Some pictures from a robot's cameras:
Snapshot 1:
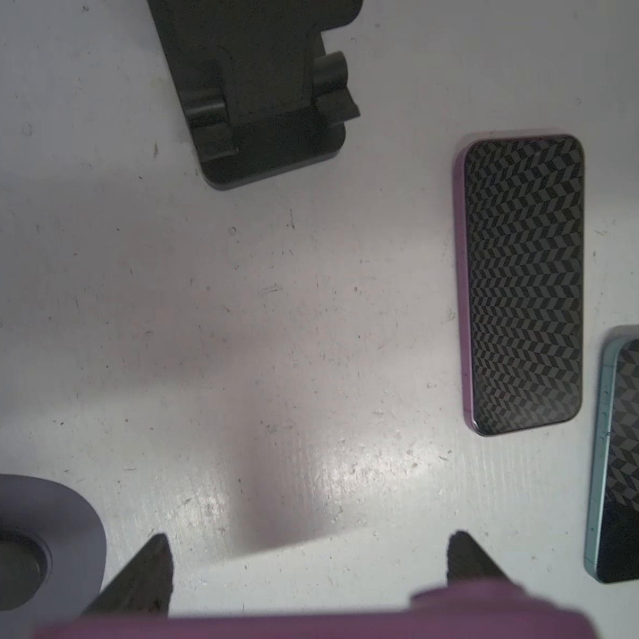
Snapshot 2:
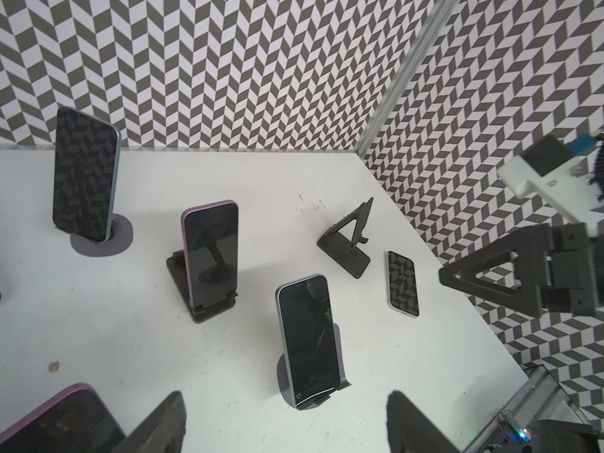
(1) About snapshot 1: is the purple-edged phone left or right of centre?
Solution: Right.
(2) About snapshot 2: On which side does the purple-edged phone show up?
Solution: Left.
